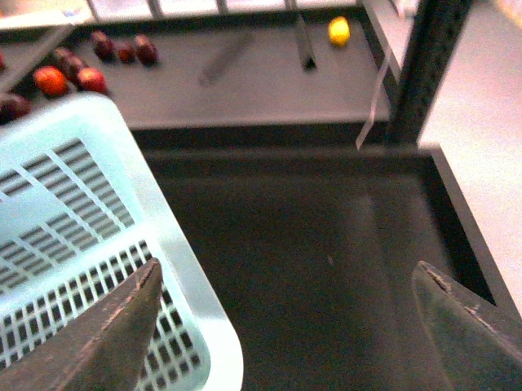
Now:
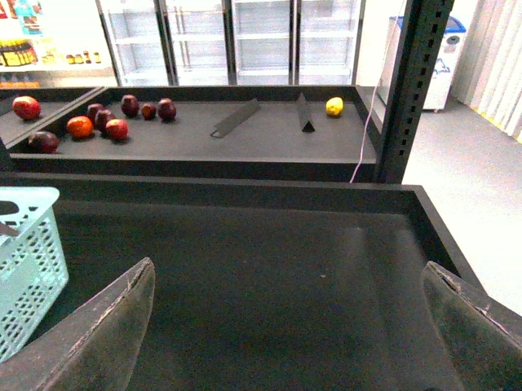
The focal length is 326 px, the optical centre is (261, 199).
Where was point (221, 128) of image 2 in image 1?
[211, 71]
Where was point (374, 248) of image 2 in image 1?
[386, 224]
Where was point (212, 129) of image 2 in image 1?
[201, 73]
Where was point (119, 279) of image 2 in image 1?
on the gripper
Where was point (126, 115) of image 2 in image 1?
[101, 59]
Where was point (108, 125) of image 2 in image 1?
[82, 80]
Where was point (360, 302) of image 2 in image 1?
[370, 291]
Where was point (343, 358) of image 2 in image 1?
[354, 356]
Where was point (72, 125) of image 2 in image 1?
[42, 81]
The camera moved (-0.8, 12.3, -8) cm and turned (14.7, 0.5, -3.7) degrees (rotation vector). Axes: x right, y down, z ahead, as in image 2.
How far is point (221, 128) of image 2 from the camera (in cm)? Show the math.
In image 1: (211, 71)
Lens distortion: small
With the camera's turn undone = (211, 71) rotated by (-14.7, -0.5, 3.7) degrees = (217, 158)
Shift in y = 158 - 128 = 30 px
Pixels from centre = 158 - 199 = -41 px
Depth = (focal length * move down - pixels from centre * move ahead) / shift = (326 * 12.3 - (-41) * (-8)) / 30 = (4009.8 - 328) / 30 = 3681.8 / 30 = 122.7 cm
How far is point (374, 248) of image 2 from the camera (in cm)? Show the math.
In image 1: (386, 224)
Lens distortion: small
With the camera's turn undone = (386, 224) rotated by (-14.7, -0.5, 3.7) degrees = (385, 320)
Shift in y = 320 - 248 = 72 px
Pixels from centre = 320 - 199 = 121 px
Depth = (focal length * move down - pixels from centre * move ahead) / shift = (326 * 12.3 - 121 * (-8)) / 72 = (4009.8 - (-968)) / 72 = 4977.8 / 72 = 69.1 cm
